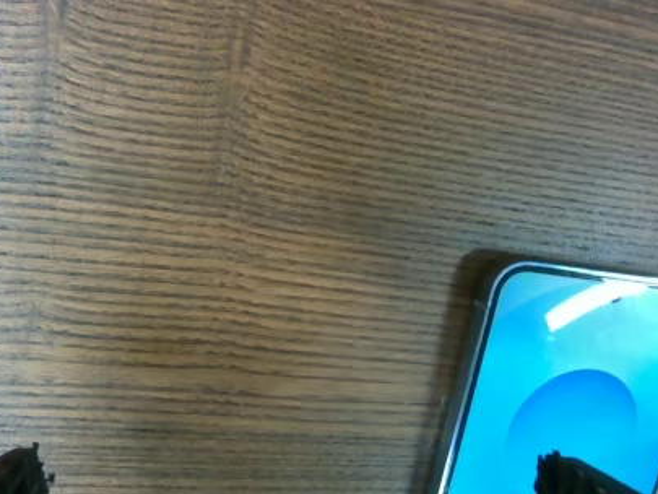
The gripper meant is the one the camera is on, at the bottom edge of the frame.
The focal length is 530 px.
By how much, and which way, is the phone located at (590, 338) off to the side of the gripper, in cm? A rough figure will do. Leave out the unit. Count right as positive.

+8

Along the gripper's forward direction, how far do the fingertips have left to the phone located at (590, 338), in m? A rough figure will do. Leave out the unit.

0.05

